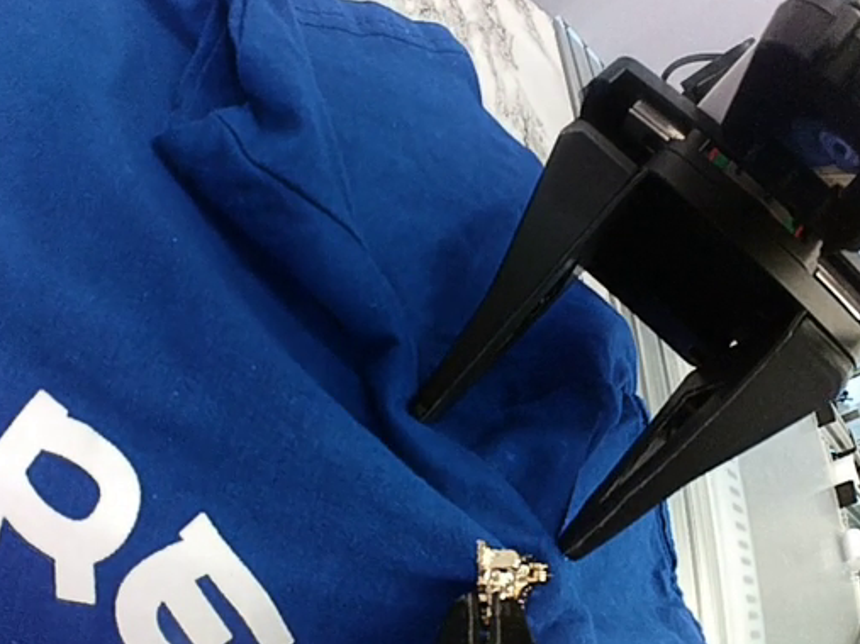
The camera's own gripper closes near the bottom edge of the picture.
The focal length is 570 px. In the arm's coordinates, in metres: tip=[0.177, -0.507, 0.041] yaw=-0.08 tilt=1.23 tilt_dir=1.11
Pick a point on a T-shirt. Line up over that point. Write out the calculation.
T-shirt: pixel (226, 200)
Spot straight below the gripper: (399, 632)
Error right in the picture: about -0.061 m
Error up in the picture: about 0.080 m
Picture right, in the arm's axes = (cos(yaw), sin(yaw)) = (cos(-0.08), sin(-0.08)) = (0.997, -0.080)
Picture up, in the arm's axes = (-sin(yaw), cos(yaw)) = (0.080, 0.997)
Move = error right * picture right + error up * picture up = -0.061 * (0.997, -0.080) + 0.080 * (0.080, 0.997) = (-0.054, 0.085) m
New position = tip + move = (0.177, -0.507) + (-0.054, 0.085) = (0.123, -0.422) m
Length of the move = sqrt((-0.054)^2 + 0.085^2) = 0.101 m
Lined up before moving (within 0.02 m)? 0.101 >= 0.02, so no
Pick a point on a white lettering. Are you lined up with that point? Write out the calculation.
White lettering: pixel (4, 494)
Spot straight below the gripper: (399, 632)
Error right in the picture: about -0.081 m
Error up in the picture: about 0.006 m
Picture right, in the arm's axes = (cos(yaw), sin(yaw)) = (cos(-0.08), sin(-0.08)) = (0.997, -0.080)
Picture up, in the arm's axes = (-sin(yaw), cos(yaw)) = (0.080, 0.997)
Move = error right * picture right + error up * picture up = -0.081 * (0.997, -0.080) + 0.006 * (0.080, 0.997) = (-0.080, 0.012) m
New position = tip + move = (0.177, -0.507) + (-0.080, 0.012) = (0.097, -0.495) m
Length of the move = sqrt((-0.080)^2 + 0.012^2) = 0.081 m
Lined up (within 0.02 m)? 0.081 >= 0.02, so no
